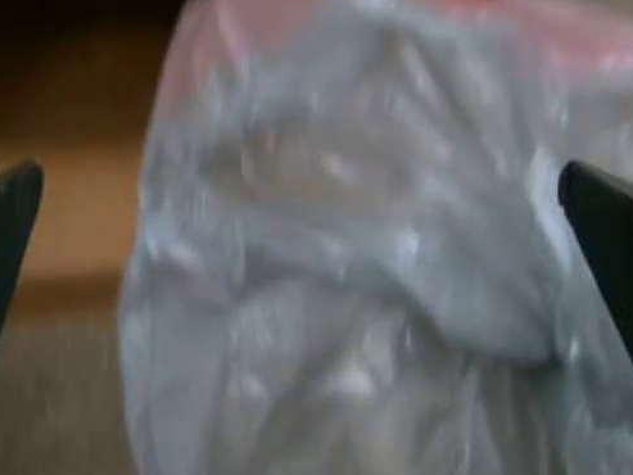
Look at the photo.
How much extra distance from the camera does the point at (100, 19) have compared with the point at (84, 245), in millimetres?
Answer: 97 mm
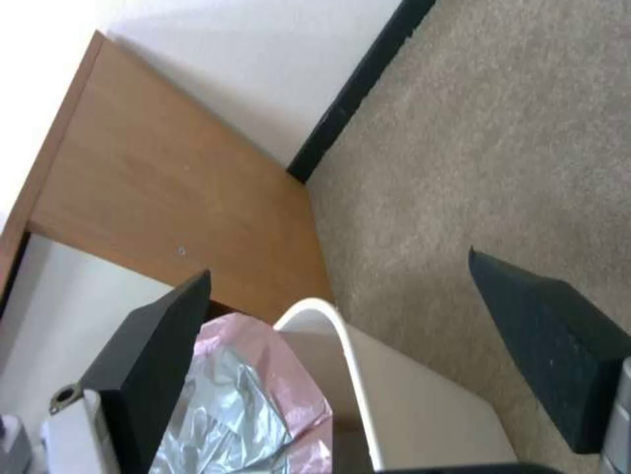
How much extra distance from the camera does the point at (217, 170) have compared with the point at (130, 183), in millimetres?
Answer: 149 mm
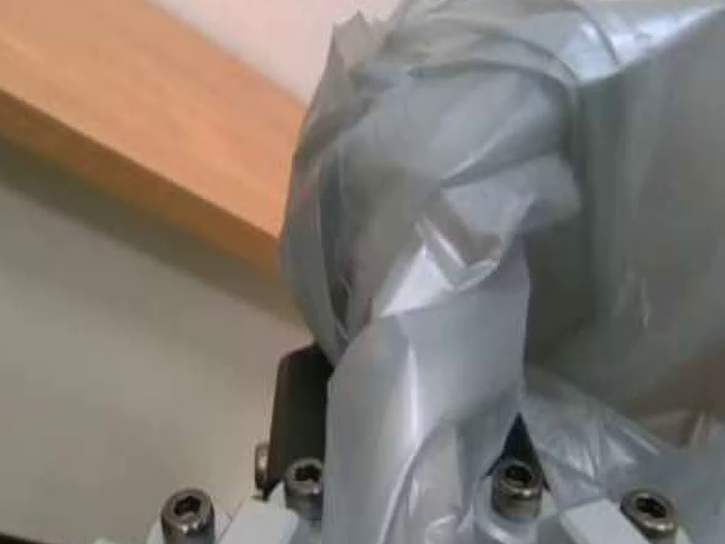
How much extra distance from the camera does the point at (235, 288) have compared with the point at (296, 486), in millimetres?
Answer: 133 mm
